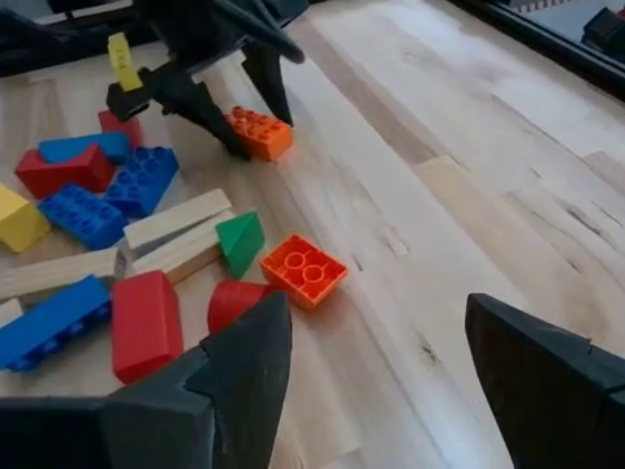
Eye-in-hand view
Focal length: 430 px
lateral move to align with the red block located at x=147, y=340 - left: 4.6 in
the yellow block located at x=8, y=215 left/right from fingers - left: 9.8 in
the long studded blue brick located at x=138, y=186 side-to-side offset - left: 6.6 in
